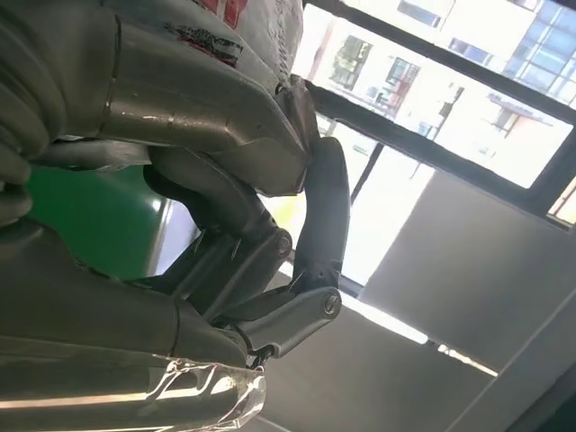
In camera coordinates, point column 421, row 283 has a depth of 3.29 metres.
The estimated distance from point column 536, row 305 to point column 328, row 342 is 1.85 metres.
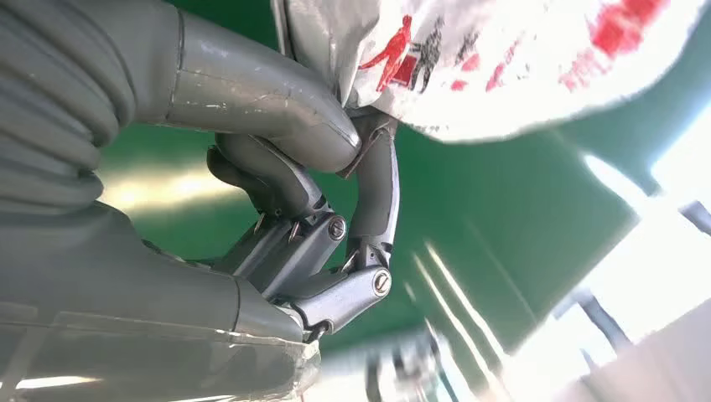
In camera coordinates, point column 165, row 137 has a depth of 0.31 metres.
